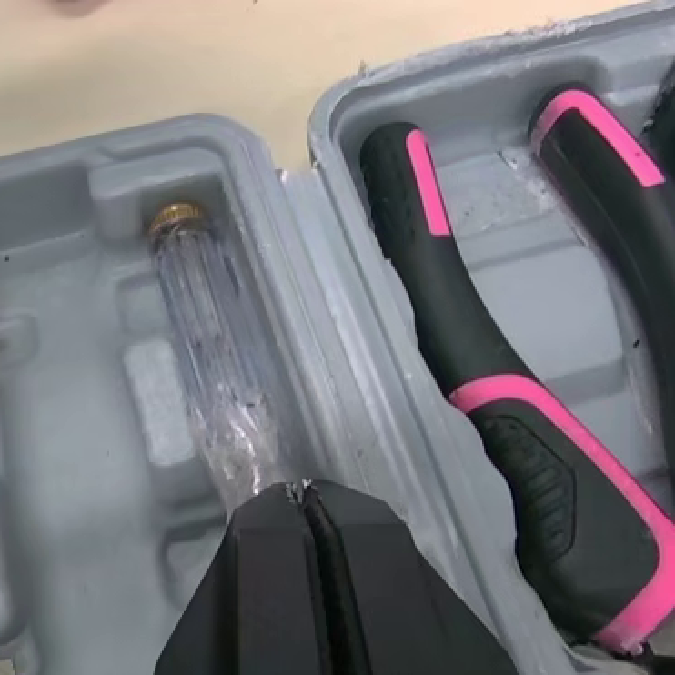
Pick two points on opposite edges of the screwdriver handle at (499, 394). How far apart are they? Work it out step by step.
Real span ≈ 9.3 cm
Edge pixels: (365, 189), (651, 628)
Apparent span = √((651 - 365)² + (628 - 189)²) = 524 px
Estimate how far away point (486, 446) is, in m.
0.115
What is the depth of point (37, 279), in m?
0.140
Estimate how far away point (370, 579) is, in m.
0.070
